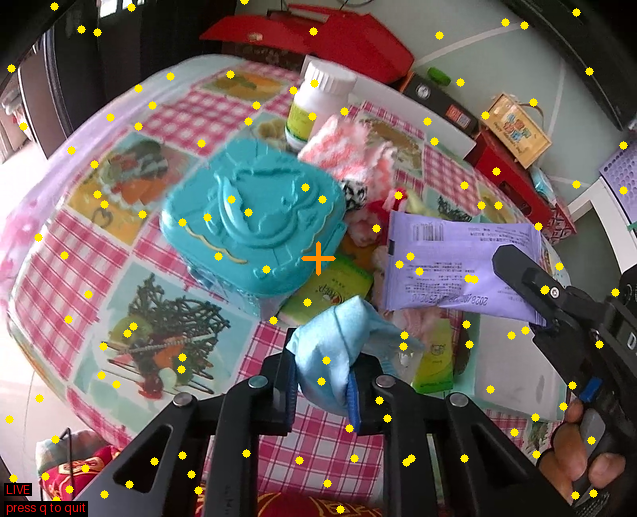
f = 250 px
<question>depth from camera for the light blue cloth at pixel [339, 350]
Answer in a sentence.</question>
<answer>The camera sees the light blue cloth at pixel [339, 350] at a depth of 9.2cm.</answer>
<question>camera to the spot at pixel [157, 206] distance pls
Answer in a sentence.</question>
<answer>The spot at pixel [157, 206] is at a depth of 17.7cm.</answer>
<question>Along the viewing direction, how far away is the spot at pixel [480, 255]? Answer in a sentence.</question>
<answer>In camera coordinates, the spot at pixel [480, 255] has a depth of 10.9cm.</answer>
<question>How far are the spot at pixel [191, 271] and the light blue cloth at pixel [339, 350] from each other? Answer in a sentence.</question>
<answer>A straight line from the spot at pixel [191, 271] to the light blue cloth at pixel [339, 350] would be 9.7cm long.</answer>
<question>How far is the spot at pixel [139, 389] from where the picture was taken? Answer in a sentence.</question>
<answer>As far as I can tell, the spot at pixel [139, 389] is 12.0cm from the camera.</answer>
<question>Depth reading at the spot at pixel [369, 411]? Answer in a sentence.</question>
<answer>The spot at pixel [369, 411] has a depth from the camera of 6.7cm.</answer>
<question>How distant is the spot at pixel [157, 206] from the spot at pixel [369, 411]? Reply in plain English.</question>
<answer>Straight-line distance, the spot at pixel [369, 411] to the spot at pixel [157, 206]: 21.8cm.</answer>
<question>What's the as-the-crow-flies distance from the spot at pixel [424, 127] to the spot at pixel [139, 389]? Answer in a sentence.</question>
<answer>The distance separating the spot at pixel [424, 127] and the spot at pixel [139, 389] is roughly 59.1cm.</answer>
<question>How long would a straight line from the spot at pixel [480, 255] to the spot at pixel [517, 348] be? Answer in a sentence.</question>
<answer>Between the spot at pixel [480, 255] and the spot at pixel [517, 348], the distance is 24.1cm.</answer>
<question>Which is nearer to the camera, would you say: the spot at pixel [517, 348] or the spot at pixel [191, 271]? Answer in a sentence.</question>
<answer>Comparing how far the spot at pixel [517, 348] and the spot at pixel [191, 271] are from the camera, the nearer is the spot at pixel [191, 271].</answer>
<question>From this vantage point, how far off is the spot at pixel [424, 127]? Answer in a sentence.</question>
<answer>The spot at pixel [424, 127] sits 40.9cm from the camera.</answer>
